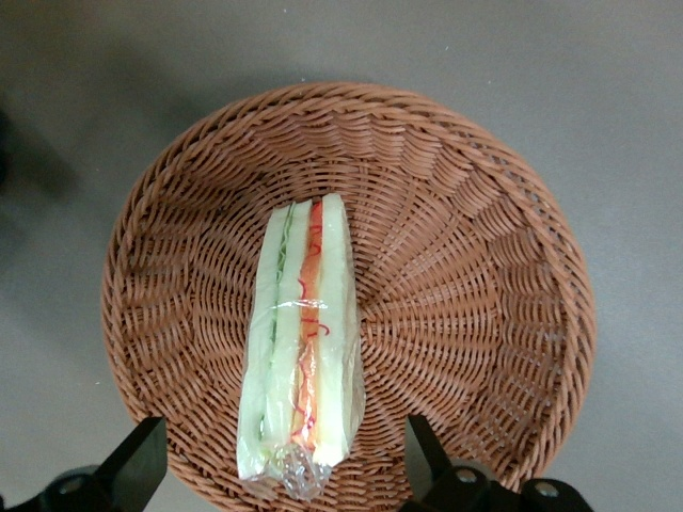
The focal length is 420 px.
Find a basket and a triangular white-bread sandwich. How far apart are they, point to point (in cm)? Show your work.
Basket: pixel (475, 298), depth ≈ 26.6 cm
Triangular white-bread sandwich: pixel (302, 399), depth ≈ 18.6 cm
Difference across the image ≈ 11.0 cm
Depth difference = 26.6 - 18.6 = 8.0 cm
Straight-line distance = √(difference across the image² + depth difference²) = √(11.0² + 8.0²) = 13.6 cm
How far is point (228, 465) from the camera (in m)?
0.294
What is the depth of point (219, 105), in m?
0.278
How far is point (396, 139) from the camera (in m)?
0.229
